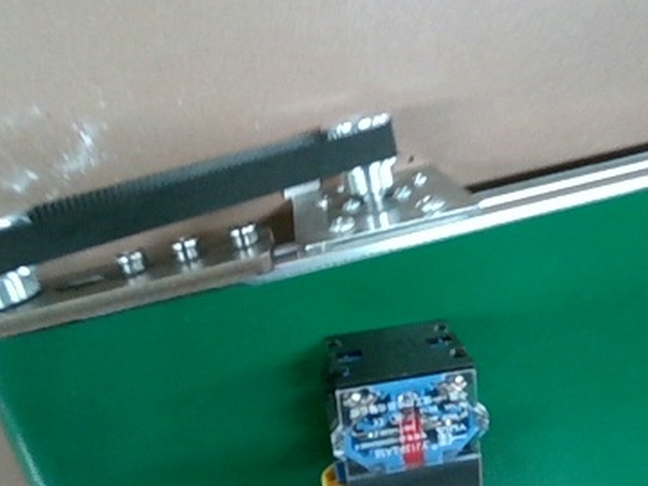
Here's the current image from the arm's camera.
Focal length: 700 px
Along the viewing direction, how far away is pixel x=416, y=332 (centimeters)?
17.8 cm.
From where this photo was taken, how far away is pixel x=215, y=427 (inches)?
7.4 in.
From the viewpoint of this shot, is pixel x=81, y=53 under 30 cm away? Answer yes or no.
Yes.
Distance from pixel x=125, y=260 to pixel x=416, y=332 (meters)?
0.076 m.
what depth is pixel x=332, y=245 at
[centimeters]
18.0 cm.
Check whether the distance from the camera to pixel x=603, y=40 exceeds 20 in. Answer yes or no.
No.
